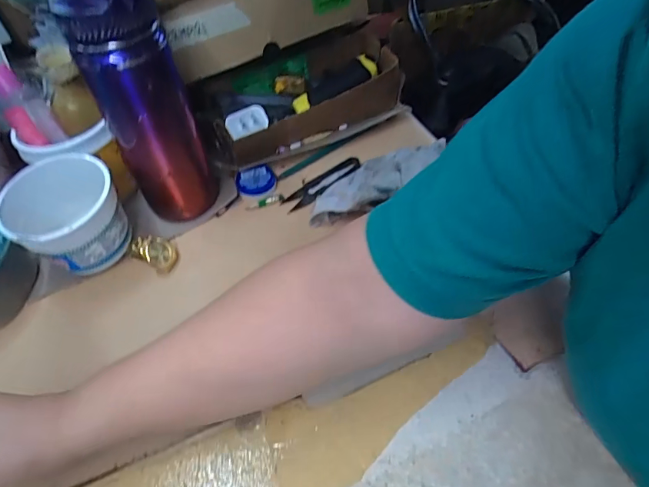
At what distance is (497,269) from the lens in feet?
0.720

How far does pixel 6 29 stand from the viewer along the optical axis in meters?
0.484

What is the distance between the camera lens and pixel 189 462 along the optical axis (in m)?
0.292

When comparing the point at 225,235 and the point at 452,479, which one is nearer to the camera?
the point at 452,479

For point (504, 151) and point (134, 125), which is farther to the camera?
point (134, 125)

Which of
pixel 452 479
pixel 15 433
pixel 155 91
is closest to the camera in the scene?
pixel 15 433

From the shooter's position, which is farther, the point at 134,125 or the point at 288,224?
the point at 288,224

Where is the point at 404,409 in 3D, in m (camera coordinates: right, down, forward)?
(0.057, 0.118, 0.309)

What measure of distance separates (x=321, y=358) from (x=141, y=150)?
0.816 ft

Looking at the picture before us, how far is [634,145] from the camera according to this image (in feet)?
0.559

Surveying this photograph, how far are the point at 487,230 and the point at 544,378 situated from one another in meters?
0.165

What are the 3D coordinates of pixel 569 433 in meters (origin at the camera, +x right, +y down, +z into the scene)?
(0.163, 0.126, 0.294)

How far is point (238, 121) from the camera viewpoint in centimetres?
43.0

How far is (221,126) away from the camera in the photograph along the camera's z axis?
16.88 inches

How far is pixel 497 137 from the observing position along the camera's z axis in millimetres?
208

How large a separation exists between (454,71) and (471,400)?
48.4cm

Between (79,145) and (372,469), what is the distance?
1.169 ft

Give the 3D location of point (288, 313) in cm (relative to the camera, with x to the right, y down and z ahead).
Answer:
(-2.1, 4.1, 25.4)

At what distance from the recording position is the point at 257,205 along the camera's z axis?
1.440 ft

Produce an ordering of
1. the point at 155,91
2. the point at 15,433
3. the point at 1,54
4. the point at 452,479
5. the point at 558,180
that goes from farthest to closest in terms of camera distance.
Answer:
the point at 1,54
the point at 155,91
the point at 452,479
the point at 15,433
the point at 558,180

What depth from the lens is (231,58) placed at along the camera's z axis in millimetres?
430

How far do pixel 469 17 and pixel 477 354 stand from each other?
0.589 m

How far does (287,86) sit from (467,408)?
356mm
